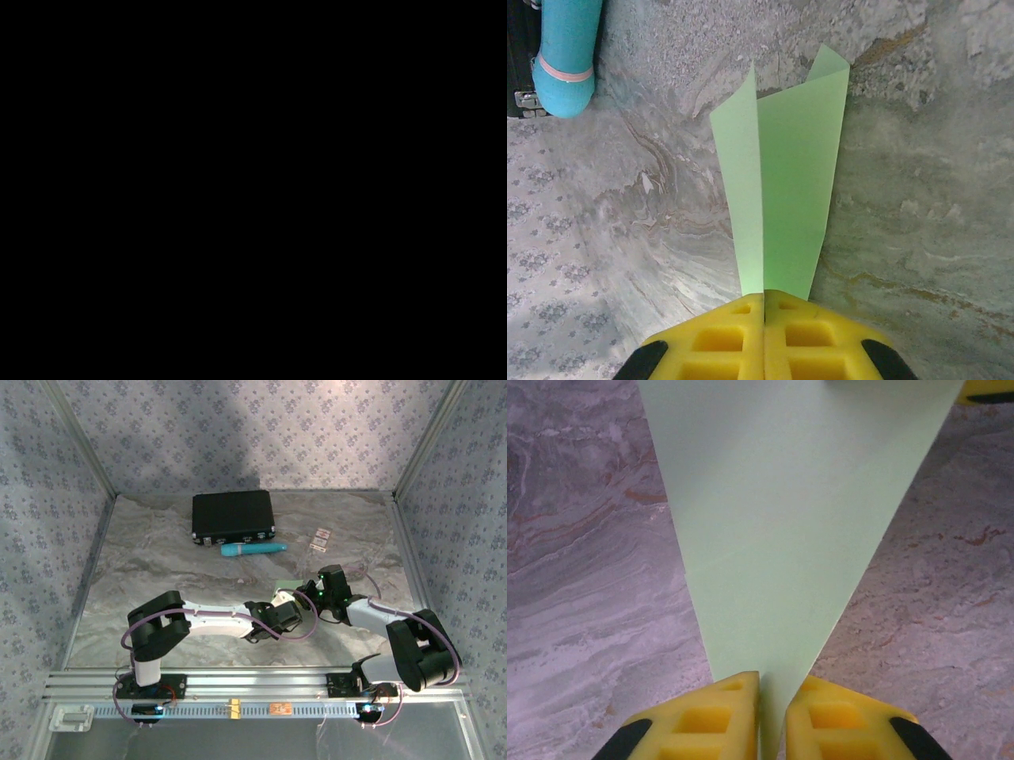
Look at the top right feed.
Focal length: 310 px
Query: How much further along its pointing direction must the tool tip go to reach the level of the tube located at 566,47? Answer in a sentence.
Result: In the gripper's forward direction, the gap from the tips to the tube located at 566,47 measures 174 mm.
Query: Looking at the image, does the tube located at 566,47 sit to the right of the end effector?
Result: nope
